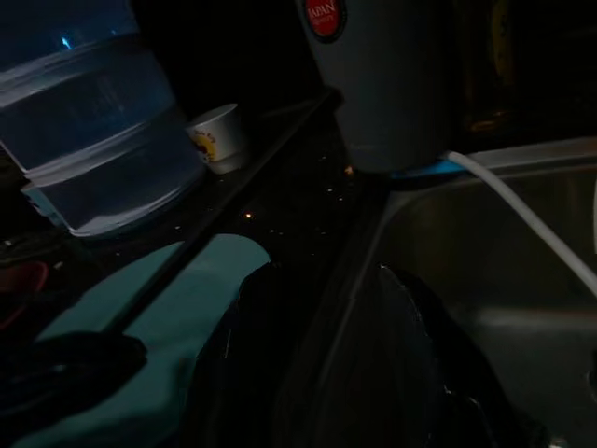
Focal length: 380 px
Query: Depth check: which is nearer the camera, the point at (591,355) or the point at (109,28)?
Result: The point at (591,355).
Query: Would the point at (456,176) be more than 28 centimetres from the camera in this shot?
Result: Yes.
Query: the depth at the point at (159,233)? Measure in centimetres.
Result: 46.8 centimetres.
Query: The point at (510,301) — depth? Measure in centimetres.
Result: 41.1 centimetres.
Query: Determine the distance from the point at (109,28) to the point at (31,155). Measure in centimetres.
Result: 19.2 centimetres.
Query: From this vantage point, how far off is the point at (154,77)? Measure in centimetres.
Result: 52.8 centimetres.
